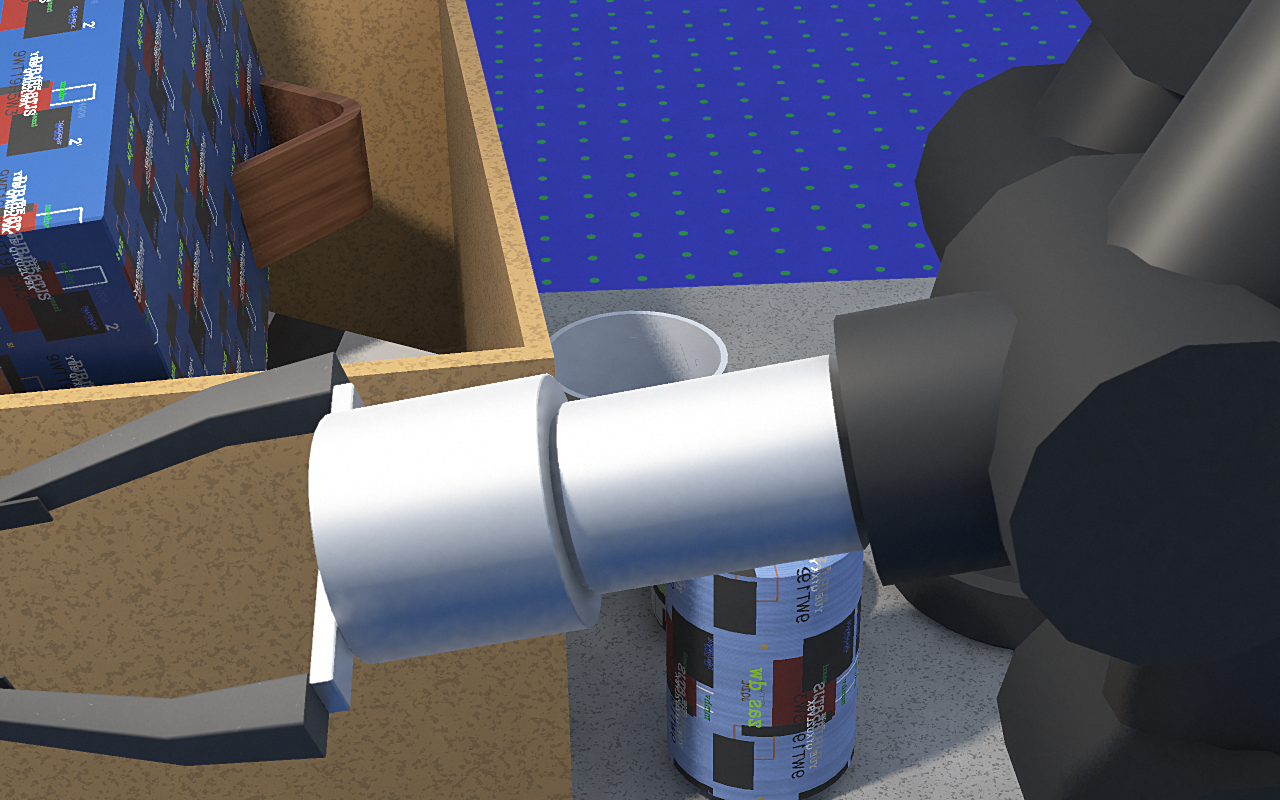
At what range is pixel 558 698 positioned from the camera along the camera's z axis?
0.783 m

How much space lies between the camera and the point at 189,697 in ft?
1.735

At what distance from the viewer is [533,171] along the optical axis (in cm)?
292.2

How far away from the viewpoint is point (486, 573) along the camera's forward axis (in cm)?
52.3

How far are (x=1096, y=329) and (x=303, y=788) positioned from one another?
0.407 metres

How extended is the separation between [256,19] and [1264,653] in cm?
62.9

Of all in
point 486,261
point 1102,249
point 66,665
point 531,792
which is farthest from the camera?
point 486,261

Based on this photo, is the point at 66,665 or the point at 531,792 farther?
the point at 531,792

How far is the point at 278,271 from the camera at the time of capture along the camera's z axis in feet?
3.650

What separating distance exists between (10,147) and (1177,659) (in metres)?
0.394

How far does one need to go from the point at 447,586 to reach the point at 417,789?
28.9cm

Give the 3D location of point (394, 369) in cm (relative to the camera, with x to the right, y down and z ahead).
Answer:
(-8.0, -1.0, 70.5)

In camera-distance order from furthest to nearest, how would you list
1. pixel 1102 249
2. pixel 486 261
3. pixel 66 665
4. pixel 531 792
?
pixel 486 261 > pixel 531 792 > pixel 66 665 > pixel 1102 249

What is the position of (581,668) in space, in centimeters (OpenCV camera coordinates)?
(-2.5, 11.4, 92.3)

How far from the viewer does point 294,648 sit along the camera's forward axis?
0.754 metres

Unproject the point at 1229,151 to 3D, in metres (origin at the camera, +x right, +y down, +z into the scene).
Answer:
(0.132, -0.056, 0.488)

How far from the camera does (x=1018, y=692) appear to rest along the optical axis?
26.36 inches

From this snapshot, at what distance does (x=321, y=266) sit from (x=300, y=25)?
0.131m

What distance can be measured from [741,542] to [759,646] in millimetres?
281

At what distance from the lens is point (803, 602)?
0.792m

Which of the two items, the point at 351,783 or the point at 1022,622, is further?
the point at 1022,622

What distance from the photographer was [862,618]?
0.950 metres
